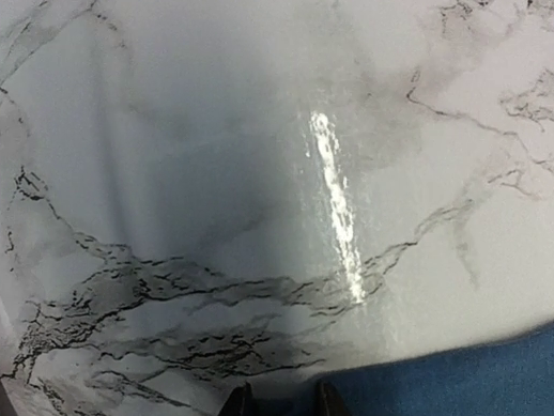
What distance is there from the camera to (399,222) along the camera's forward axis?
9.4 centimetres

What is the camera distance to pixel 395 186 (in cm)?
9.3

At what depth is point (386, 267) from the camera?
0.308ft

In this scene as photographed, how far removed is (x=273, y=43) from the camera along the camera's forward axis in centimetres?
9.2

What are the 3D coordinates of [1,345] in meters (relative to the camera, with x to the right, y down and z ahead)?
(-0.098, 0.048, 0.096)

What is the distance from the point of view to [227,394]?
9.6cm

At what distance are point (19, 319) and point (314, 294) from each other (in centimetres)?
9.7

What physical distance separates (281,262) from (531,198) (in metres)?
0.08

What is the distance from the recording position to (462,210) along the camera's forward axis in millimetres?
93

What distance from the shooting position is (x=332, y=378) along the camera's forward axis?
0.313 ft

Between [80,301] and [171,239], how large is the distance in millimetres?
36

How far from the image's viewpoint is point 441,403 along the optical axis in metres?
0.09

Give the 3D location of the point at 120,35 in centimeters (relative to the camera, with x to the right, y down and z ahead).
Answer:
(-4.7, -5.1, 9.2)

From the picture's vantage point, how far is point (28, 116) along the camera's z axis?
9.3 cm

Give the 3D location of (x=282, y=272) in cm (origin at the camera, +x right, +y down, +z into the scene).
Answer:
(0.2, 1.7, 9.4)

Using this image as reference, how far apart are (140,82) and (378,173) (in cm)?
7.0

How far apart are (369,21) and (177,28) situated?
0.06 metres

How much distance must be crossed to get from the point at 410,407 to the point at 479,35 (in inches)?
4.58
